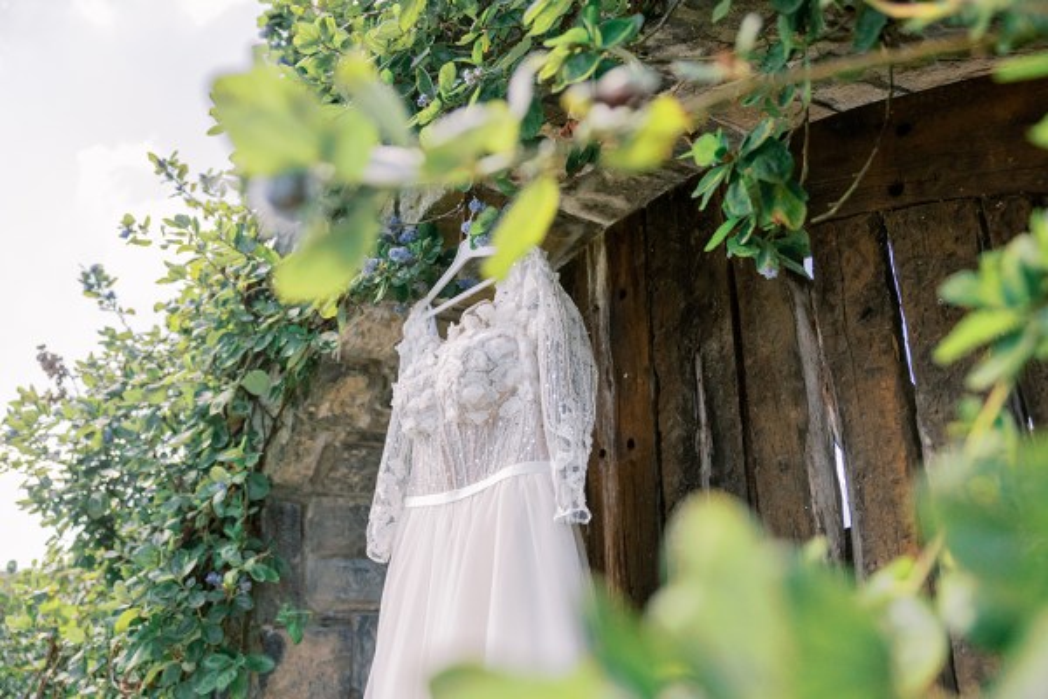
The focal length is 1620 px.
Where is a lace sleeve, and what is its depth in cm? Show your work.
Position in the image: (563, 388)
Edges: (538, 252), (577, 521)
Span in pixels = √((577 - 538)² + (521 - 252)²) = 272 px
Actual span ≈ 46.0 cm
Distance from the camera = focal length · actual span / span in pixels = 1620 · 46.0 / 272 = 274.0 cm
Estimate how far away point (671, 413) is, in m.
2.931
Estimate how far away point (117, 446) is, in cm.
387.4
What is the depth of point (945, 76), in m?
2.712
